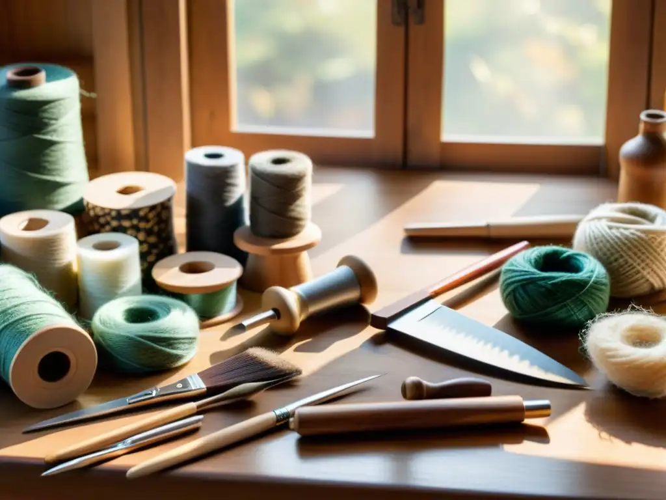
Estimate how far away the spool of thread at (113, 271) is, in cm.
109.1
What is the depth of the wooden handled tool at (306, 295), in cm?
110.0
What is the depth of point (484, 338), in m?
1.067
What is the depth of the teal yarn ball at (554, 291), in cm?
107.6
